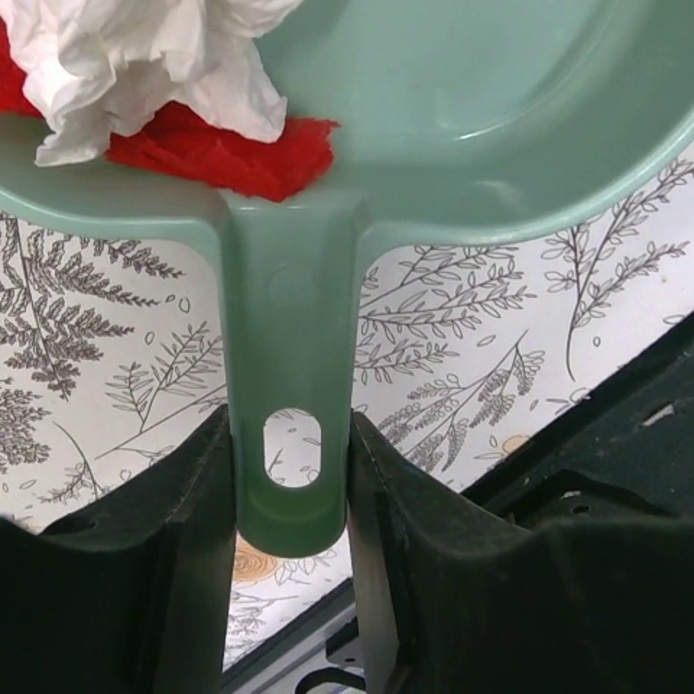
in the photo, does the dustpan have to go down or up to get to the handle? down
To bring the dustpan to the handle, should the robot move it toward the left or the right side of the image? left
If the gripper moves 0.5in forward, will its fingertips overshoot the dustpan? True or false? False.
